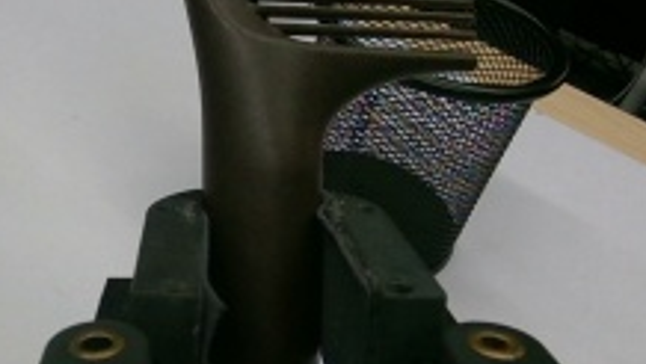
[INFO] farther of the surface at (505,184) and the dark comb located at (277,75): The surface at (505,184)
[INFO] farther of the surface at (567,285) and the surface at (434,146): The surface at (567,285)
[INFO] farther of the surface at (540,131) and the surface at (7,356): The surface at (540,131)
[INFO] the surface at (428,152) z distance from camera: 23.3 cm
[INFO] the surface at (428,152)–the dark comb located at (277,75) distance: 15.6 cm
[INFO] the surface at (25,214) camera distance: 25.2 cm
